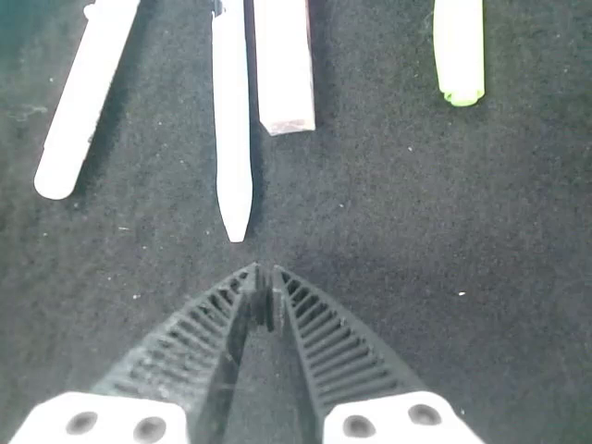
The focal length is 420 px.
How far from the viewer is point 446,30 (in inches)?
5.63

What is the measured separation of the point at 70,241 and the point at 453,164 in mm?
136

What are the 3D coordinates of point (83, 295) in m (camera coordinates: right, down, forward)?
(-0.071, 0.027, 0.146)

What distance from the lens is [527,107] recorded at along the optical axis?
0.473ft

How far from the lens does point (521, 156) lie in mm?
143

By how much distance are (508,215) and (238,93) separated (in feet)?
0.33

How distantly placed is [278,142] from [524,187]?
85 millimetres

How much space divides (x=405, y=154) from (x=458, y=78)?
0.03 metres

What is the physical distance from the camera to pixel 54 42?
0.15m

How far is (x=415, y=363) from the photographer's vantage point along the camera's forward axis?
13.8 cm

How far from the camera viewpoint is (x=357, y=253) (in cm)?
14.2

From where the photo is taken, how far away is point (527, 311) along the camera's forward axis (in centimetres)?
13.7

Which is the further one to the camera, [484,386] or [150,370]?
[484,386]

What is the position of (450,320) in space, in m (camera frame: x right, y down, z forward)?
(0.052, 0.034, 0.138)

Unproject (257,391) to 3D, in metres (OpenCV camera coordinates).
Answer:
(-0.011, 0.058, 0.139)

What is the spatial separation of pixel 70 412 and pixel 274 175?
0.09 m

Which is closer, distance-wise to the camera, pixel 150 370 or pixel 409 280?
pixel 150 370

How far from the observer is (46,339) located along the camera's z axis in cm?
14.5

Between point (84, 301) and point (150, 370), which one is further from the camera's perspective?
point (84, 301)

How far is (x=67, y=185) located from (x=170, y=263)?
0.04m

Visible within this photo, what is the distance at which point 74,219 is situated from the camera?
0.15 metres
